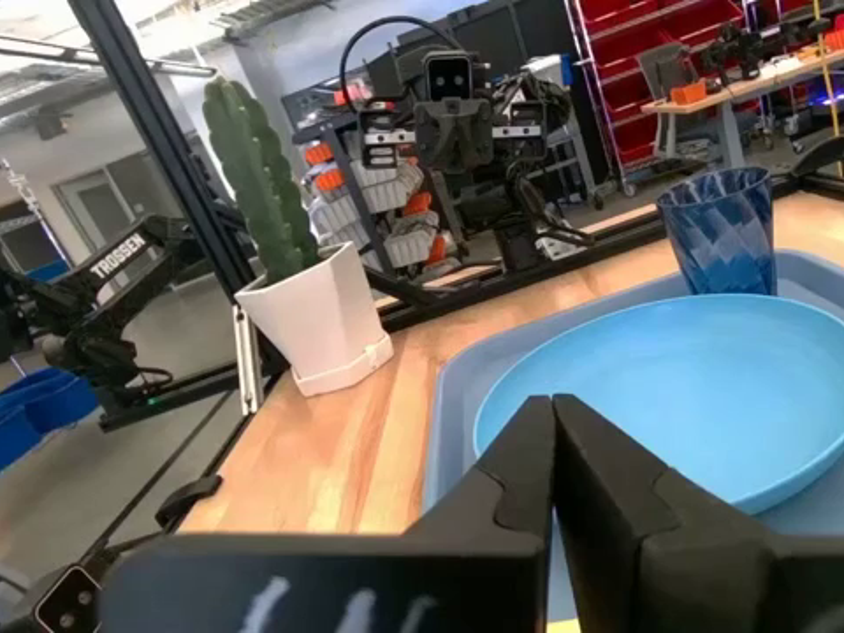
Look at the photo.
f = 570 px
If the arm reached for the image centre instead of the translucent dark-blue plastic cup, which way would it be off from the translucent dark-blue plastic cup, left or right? left
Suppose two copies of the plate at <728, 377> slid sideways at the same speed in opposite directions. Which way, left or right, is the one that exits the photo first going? right
